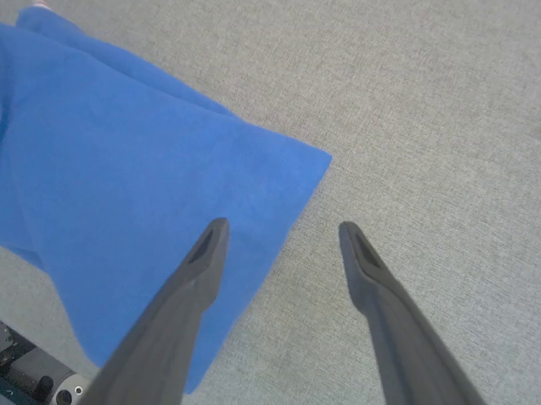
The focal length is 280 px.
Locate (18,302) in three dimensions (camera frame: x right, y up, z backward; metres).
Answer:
(-0.192, -0.076, -0.206)

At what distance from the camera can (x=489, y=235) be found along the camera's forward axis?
0.179 m

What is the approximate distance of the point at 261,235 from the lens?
164mm

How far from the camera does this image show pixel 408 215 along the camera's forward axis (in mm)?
183

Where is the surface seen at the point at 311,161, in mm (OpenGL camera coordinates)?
(25, 25, -168)

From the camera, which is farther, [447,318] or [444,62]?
[444,62]

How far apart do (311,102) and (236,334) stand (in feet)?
0.554

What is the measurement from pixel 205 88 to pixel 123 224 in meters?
0.112

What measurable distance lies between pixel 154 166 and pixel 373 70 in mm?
167

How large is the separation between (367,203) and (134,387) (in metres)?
0.165

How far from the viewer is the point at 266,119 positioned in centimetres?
19.7

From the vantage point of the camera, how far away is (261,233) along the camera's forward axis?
16.4 centimetres

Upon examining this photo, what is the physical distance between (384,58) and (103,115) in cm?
19.6

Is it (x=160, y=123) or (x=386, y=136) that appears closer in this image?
(x=160, y=123)

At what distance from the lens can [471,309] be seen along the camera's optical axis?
174mm

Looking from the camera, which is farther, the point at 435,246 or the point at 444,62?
the point at 444,62

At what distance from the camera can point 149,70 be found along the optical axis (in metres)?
0.178

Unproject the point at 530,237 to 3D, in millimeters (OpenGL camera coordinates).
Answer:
(173, -23, -178)

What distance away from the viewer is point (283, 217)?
0.166 m

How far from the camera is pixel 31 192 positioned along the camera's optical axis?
0.522 feet

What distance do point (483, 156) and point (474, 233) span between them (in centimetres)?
5.5
